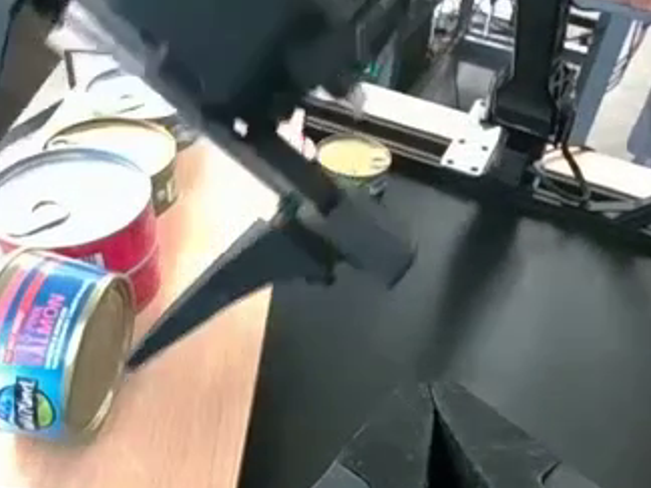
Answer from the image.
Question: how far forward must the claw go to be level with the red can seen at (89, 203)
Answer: 24.5 centimetres from the fingertips.

